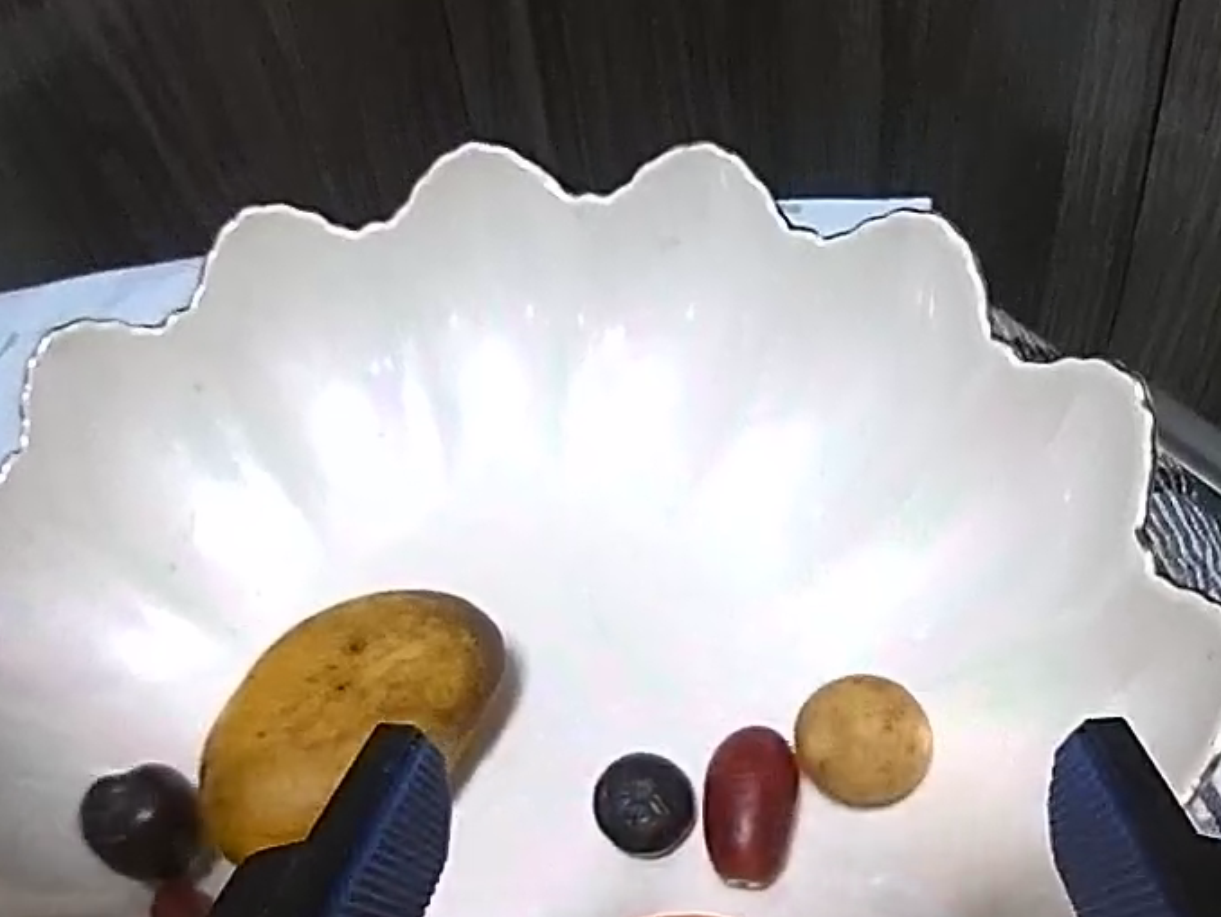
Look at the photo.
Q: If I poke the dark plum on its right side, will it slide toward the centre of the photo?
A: no
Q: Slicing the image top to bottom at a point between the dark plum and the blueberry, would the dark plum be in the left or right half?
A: left
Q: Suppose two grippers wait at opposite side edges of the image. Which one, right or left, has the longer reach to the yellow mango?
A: right
